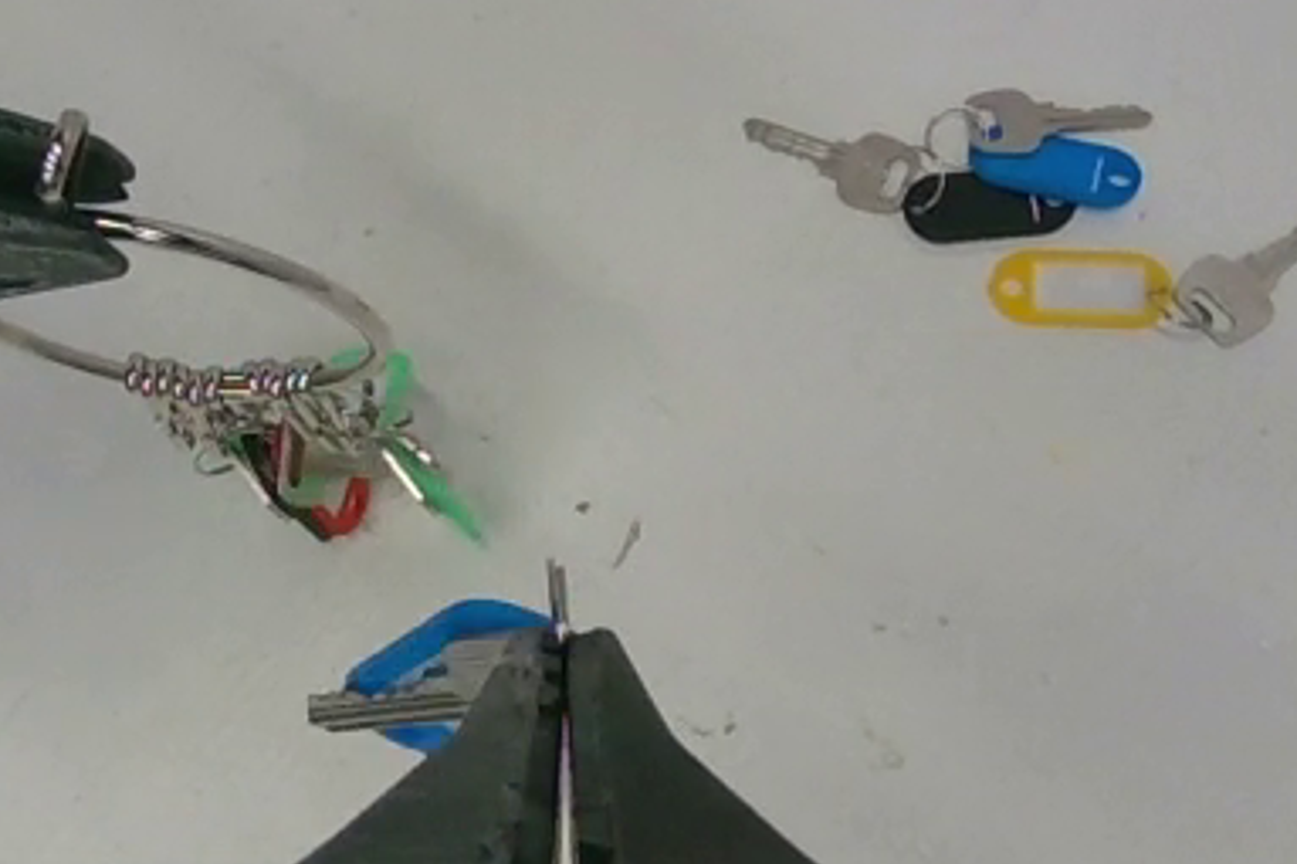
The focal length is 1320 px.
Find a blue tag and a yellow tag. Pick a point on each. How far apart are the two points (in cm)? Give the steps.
Blue tag: pixel (1075, 171), depth ~ 37.4 cm
Yellow tag: pixel (1037, 286), depth ~ 36.9 cm
Offset across the image ~ 3.6 cm
Depth offset = 37.4 - 36.9 = 0.5 cm
Straight-line distance = sqrt(offset across the image**2 + depth offset**2) = sqrt(3.6**2 + 0.5**2) = 3.6 cm
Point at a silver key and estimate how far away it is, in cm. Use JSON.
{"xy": [872, 171], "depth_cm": 38.4}
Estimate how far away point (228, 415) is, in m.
0.356
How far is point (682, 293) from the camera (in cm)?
38.2
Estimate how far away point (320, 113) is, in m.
0.415
